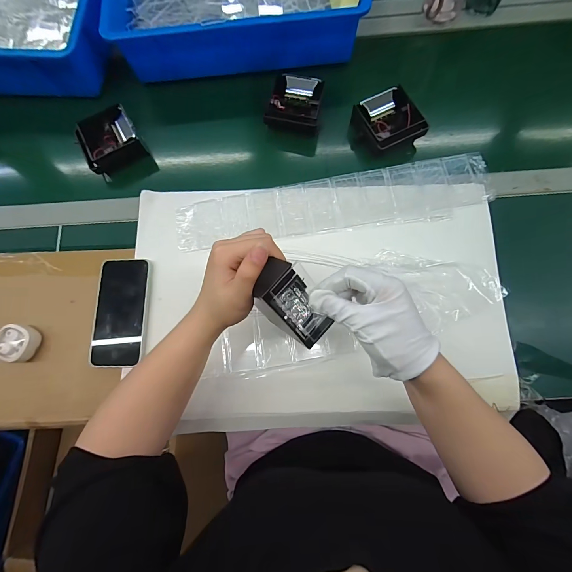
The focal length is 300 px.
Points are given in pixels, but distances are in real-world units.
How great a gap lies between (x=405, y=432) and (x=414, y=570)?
29.7 cm

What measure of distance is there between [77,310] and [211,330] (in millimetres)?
295

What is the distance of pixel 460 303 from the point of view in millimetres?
436

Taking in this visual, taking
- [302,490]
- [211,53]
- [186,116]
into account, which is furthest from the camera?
[186,116]

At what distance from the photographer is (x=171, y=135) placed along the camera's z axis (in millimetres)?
701

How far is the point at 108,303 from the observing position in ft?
1.465

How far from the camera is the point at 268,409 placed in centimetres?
44.8

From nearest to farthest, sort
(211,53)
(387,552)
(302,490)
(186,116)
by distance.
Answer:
1. (387,552)
2. (302,490)
3. (211,53)
4. (186,116)

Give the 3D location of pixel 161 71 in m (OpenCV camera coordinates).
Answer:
(-0.221, -0.381, 0.534)

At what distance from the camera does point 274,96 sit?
0.520 meters

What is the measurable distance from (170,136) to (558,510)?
0.870 m

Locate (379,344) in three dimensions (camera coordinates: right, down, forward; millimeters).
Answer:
(85, 54, 274)

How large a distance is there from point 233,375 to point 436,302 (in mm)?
313

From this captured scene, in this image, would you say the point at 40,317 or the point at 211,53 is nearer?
the point at 40,317

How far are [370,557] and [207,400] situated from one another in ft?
0.880

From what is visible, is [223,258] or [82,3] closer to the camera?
[223,258]

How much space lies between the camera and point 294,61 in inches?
21.64

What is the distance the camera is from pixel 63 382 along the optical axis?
432 mm

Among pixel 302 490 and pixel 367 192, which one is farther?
pixel 367 192

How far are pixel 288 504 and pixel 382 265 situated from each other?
1.043 feet

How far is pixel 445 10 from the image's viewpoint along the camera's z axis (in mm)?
564

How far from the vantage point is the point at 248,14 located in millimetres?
493

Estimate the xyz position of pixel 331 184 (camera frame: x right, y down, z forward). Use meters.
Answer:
(0.073, -0.165, 0.485)
